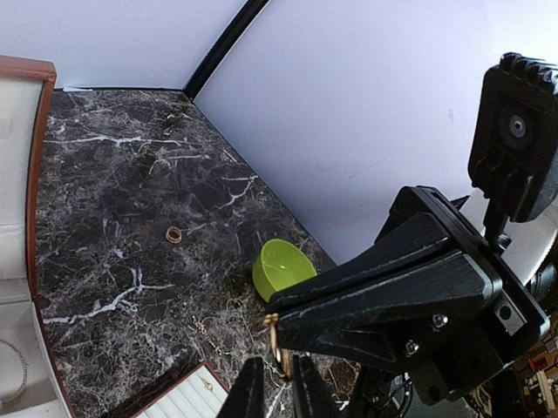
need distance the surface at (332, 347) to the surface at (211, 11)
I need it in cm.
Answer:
~68.9 centimetres
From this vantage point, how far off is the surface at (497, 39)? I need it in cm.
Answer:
~41.4 centimetres
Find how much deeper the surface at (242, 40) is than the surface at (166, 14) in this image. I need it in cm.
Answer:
~19.1 centimetres
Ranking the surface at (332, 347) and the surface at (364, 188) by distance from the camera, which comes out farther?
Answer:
the surface at (364, 188)
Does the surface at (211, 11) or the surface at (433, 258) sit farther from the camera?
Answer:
the surface at (211, 11)
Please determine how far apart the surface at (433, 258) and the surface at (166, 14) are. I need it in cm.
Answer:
~61.5 centimetres
